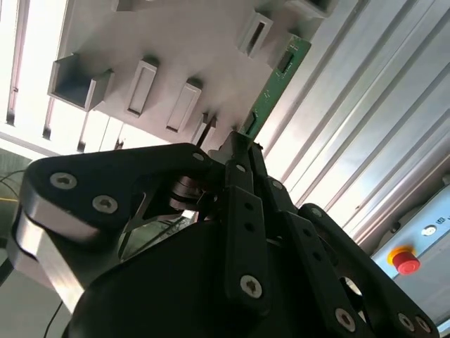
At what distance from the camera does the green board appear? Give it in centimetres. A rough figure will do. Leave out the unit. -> 16
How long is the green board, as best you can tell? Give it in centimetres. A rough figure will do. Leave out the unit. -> 6
